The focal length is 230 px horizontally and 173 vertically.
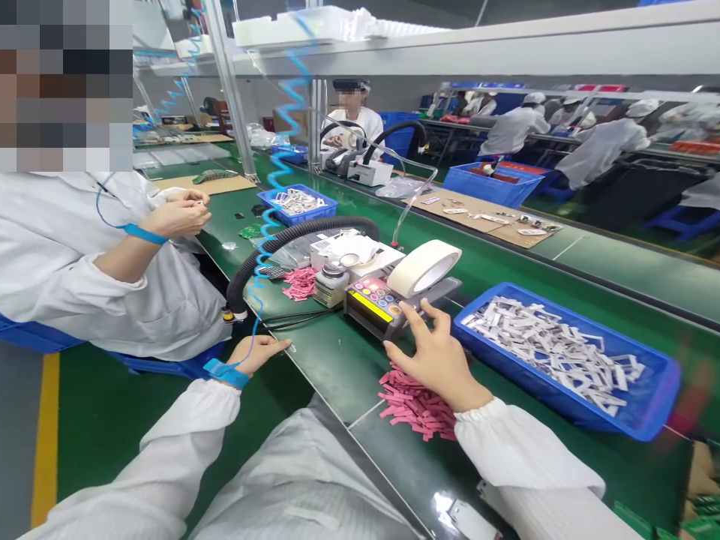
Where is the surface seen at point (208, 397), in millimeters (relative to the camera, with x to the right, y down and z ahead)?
(-190, 213, 276)

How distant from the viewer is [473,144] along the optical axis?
4.84m

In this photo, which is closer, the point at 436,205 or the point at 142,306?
the point at 142,306

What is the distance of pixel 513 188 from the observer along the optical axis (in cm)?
177.1

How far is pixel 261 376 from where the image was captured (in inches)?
38.77

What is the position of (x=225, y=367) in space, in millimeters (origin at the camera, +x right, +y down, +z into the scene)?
(-181, 176, 299)

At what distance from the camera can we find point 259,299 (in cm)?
47.7

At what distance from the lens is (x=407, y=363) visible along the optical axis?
0.30 m

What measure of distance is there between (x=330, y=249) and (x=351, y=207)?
3.046 feet

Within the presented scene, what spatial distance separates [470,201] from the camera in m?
1.03

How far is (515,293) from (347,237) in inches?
13.95

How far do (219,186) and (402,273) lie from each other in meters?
1.06

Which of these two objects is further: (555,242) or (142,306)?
(555,242)

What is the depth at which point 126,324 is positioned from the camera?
1.766ft

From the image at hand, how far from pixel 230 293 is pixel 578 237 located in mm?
1122

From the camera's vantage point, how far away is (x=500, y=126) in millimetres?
3134

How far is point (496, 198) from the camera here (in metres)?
1.96

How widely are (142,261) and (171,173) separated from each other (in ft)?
3.55

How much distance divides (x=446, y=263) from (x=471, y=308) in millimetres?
158

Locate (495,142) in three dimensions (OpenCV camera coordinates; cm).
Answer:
(172.1, -217.6, 320.5)
